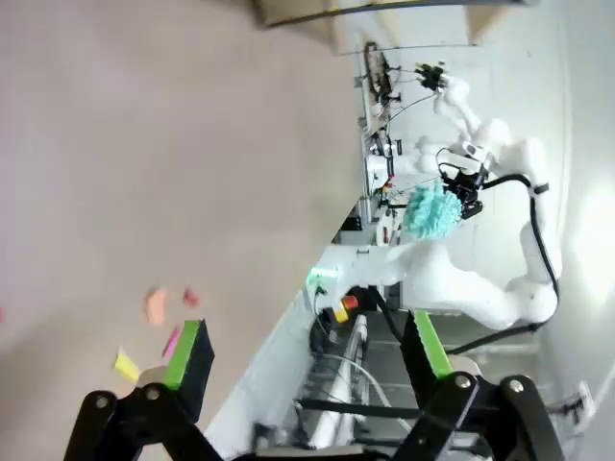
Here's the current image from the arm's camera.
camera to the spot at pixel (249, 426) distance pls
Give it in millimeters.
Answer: About 660 mm
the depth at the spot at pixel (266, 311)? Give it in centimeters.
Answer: About 43.0 cm
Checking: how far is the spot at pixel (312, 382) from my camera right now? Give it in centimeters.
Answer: About 105.1 cm
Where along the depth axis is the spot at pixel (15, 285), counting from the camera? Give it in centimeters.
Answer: About 13.6 cm
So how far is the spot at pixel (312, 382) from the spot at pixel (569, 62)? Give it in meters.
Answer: About 3.832 m
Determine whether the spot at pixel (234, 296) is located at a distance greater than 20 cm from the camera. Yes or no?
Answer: Yes
